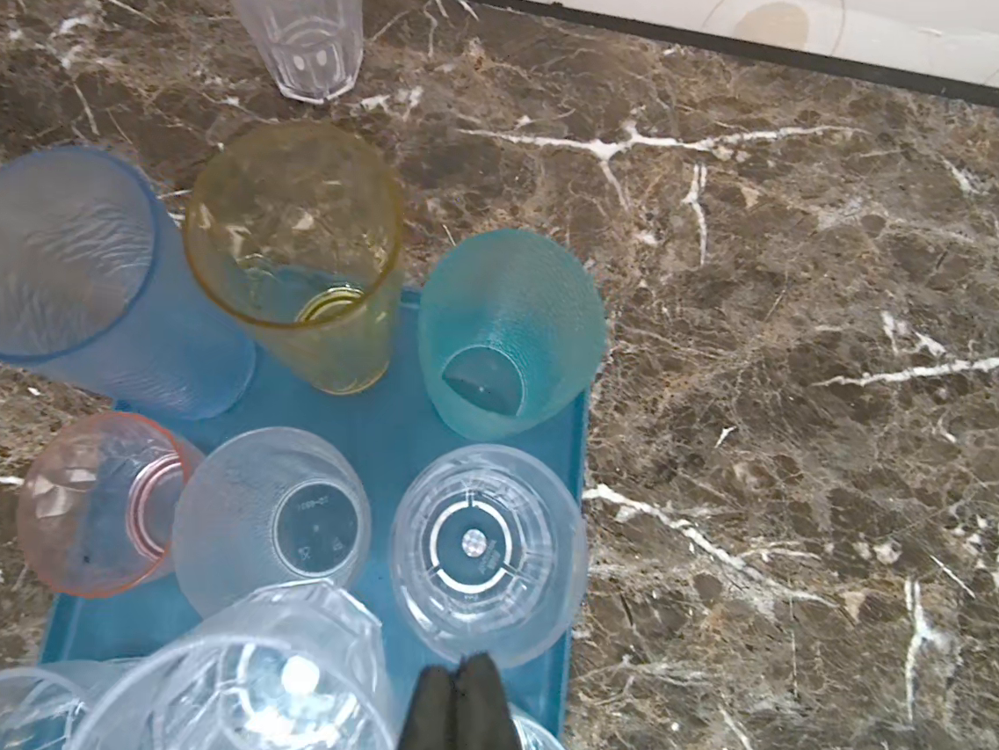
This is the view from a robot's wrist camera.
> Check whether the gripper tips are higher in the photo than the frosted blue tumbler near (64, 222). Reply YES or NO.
NO.
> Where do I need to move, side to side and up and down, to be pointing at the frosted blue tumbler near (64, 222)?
Left by 16.7cm; up by 2.1cm.
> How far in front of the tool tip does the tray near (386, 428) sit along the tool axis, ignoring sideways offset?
23.1cm.
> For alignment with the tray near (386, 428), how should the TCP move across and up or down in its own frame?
Left by 3.9cm; down by 10.5cm.
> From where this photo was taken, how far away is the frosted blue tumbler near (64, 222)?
25.5cm.
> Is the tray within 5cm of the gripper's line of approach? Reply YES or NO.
NO.
